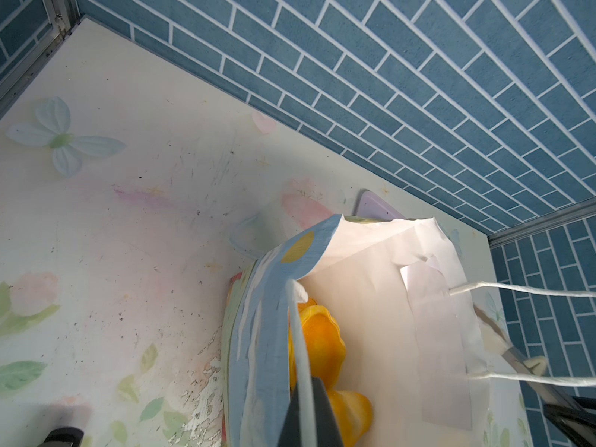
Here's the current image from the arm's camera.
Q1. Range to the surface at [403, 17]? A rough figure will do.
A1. 40 cm

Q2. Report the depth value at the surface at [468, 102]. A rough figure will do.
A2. 49 cm

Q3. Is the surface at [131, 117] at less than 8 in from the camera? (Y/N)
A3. N

